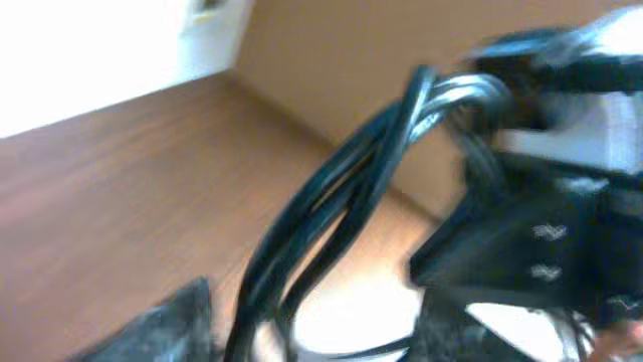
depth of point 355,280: 24.5 inches
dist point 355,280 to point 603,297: 19.7 inches
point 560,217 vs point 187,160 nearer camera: Point 560,217
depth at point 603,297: 5.8 inches
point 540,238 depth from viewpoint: 5.8 inches
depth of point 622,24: 5.2 inches
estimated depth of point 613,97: 5.2 inches
